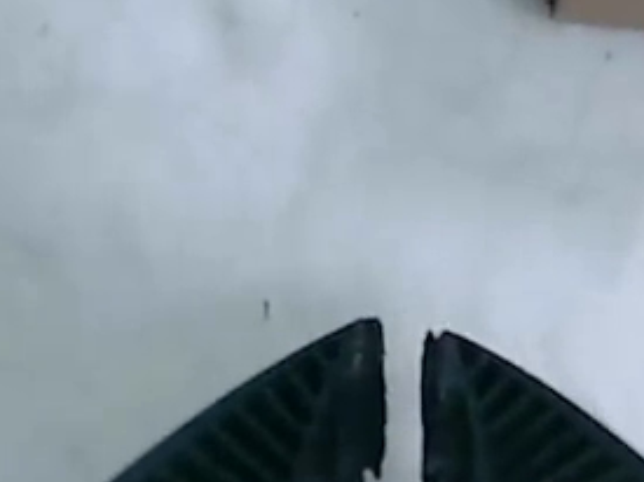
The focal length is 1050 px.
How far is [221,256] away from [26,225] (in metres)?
0.03

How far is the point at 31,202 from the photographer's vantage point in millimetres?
165

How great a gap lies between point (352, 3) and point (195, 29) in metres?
0.02

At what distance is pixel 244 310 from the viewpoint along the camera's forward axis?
0.529ft

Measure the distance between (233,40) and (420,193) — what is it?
37 mm

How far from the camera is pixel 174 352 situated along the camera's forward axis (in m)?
0.16

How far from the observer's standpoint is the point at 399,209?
0.528 feet

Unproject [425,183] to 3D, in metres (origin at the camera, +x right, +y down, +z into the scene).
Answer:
(0.016, -0.009, 0.161)

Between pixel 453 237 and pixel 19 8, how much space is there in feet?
0.24

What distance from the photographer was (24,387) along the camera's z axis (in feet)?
0.54

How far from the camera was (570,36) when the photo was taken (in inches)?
6.33

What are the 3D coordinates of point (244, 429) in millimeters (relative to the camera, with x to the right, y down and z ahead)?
(-8, 20, 114)

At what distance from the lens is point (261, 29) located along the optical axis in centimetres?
16.4

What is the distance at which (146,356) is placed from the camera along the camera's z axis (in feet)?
0.53

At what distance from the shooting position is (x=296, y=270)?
161 mm

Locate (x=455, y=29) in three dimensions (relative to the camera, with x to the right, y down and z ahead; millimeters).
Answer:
(21, -33, 162)

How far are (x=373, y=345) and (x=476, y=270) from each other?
0.04 meters

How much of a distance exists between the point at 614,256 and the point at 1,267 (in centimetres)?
9.2
